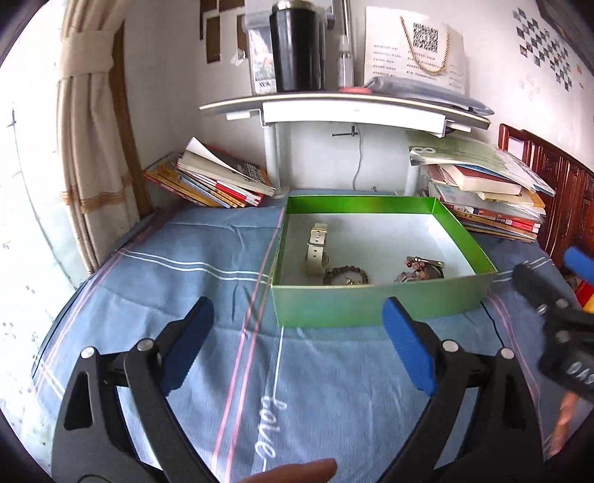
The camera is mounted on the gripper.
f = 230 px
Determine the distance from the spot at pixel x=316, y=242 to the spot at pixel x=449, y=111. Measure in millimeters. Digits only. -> 270
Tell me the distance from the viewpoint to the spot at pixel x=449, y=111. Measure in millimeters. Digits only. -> 229
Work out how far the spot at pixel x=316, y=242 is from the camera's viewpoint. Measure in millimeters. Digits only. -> 300
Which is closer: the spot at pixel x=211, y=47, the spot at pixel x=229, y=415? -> spot at pixel x=229, y=415
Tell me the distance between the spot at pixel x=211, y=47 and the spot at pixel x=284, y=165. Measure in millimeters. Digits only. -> 403
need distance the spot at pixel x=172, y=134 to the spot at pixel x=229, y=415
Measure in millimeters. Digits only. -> 682
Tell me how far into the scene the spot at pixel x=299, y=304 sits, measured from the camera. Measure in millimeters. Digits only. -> 227
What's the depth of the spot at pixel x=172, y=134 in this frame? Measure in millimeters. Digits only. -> 553
